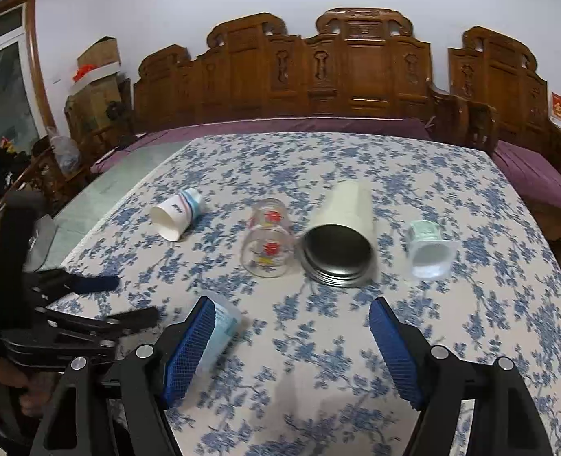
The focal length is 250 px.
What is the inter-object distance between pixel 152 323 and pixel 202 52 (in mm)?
1772

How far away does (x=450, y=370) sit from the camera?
0.190 ft

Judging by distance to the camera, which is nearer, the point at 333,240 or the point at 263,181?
the point at 333,240

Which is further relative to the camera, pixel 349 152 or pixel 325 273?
pixel 349 152

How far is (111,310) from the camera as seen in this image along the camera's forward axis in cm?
30.3

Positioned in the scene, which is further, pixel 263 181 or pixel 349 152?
pixel 349 152

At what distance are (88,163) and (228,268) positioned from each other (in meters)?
1.825

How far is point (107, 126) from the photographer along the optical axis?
148.7cm

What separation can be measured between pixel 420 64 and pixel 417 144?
78.3 centimetres

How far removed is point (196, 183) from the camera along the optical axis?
56.8 centimetres

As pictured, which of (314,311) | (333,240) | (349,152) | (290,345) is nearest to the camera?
(290,345)

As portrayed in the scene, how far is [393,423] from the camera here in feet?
0.525

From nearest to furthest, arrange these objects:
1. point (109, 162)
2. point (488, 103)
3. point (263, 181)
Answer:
point (263, 181), point (488, 103), point (109, 162)

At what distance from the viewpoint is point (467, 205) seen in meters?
0.379

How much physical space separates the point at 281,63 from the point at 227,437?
1538 millimetres

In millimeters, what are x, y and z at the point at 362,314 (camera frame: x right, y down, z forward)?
(92, 97, 260)

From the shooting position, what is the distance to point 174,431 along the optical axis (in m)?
0.174

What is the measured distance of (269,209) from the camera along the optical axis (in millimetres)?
340

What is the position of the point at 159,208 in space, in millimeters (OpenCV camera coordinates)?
(-199, -33, 378)

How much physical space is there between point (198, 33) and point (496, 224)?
1863 millimetres

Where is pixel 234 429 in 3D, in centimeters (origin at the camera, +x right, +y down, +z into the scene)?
(-4.6, 18.9, 17.8)

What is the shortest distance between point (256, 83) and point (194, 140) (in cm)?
73.0

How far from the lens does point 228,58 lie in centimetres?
128.2
